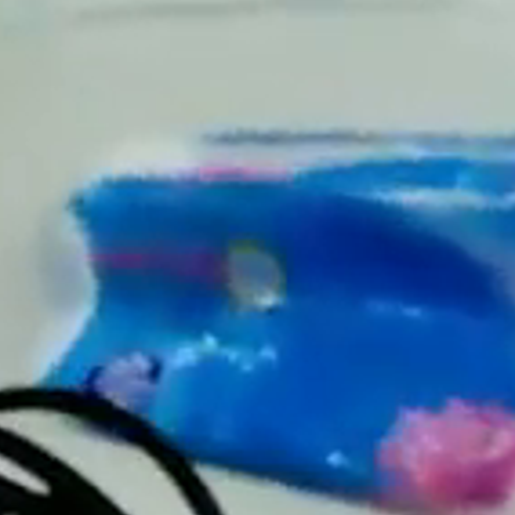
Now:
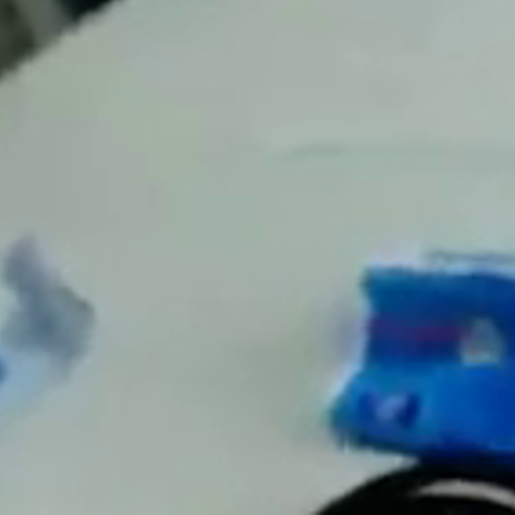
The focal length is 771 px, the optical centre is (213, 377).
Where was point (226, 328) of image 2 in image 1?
out of view
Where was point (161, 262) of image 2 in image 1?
out of view
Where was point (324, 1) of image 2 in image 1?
out of view
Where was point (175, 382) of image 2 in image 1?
out of view
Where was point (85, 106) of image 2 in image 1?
out of view
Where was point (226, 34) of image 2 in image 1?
out of view
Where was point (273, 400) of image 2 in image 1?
out of view
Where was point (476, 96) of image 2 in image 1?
out of view
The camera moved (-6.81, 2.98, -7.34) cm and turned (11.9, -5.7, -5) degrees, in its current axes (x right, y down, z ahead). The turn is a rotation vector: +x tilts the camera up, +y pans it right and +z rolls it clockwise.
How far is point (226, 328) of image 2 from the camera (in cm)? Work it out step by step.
Match in image 1: out of view, so can't triangulate
Depth ≈ 35.3 cm
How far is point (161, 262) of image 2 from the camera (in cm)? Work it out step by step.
Match in image 1: out of view, so can't triangulate
Depth ≈ 41.6 cm
